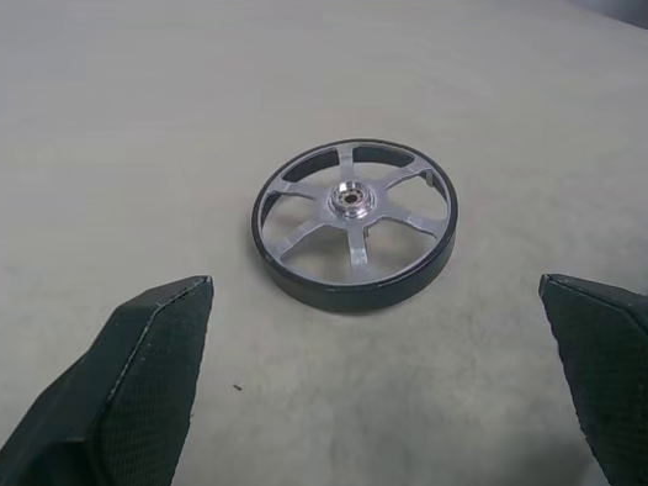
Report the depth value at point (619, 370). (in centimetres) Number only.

7.4

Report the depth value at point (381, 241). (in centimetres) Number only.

19.0

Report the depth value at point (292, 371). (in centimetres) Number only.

14.4

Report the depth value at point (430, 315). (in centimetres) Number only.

16.5

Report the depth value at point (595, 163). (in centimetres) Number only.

26.5

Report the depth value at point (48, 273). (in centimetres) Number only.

17.0

